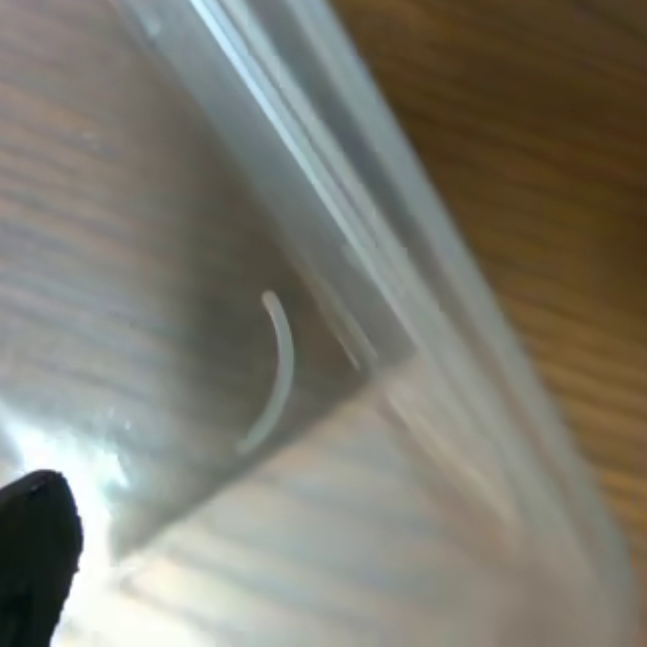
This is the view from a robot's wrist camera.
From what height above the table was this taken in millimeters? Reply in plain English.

The camera is 156 millimeters above the table.

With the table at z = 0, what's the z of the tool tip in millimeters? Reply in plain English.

To bring its tips level with the table, the hand must descend 65 millimeters.

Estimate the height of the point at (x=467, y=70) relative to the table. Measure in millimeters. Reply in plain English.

Measured up from the table, the point at (x=467, y=70) is at 0 millimeters.

